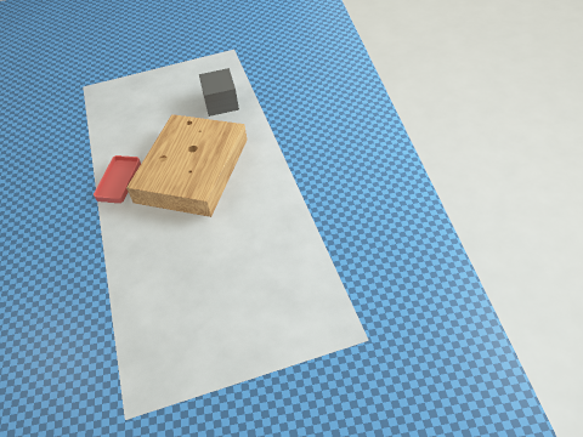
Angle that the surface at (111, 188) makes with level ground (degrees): 0
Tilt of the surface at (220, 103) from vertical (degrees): 0
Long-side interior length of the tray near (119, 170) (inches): 3.1
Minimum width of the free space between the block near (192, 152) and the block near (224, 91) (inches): 1.6
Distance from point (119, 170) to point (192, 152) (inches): 4.5
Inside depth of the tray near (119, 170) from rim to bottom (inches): 0.3
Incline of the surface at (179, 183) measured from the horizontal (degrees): 0
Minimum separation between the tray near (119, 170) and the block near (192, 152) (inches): 0.6
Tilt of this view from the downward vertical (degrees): 40
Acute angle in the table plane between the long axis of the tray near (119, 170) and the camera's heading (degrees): 14
